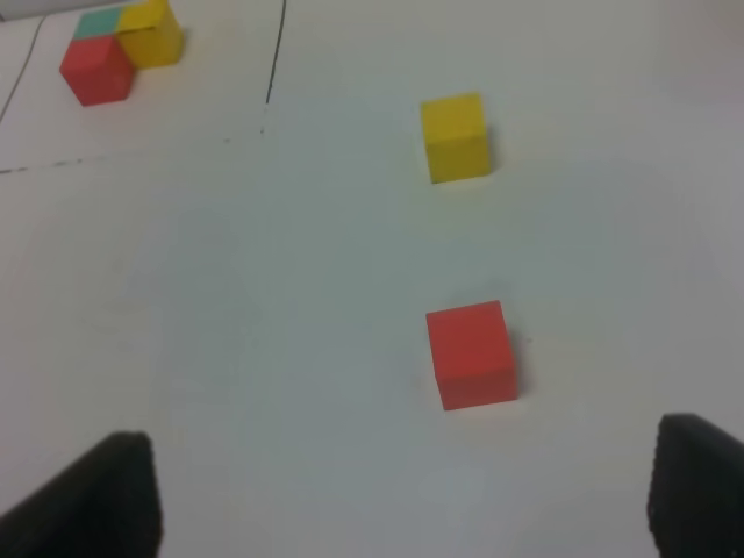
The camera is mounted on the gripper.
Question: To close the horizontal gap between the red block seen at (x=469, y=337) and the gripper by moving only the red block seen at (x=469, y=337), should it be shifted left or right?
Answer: left

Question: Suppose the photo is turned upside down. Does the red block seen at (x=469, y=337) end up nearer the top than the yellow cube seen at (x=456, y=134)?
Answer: yes

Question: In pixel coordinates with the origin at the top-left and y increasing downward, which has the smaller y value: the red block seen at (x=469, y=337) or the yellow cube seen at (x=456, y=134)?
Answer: the yellow cube

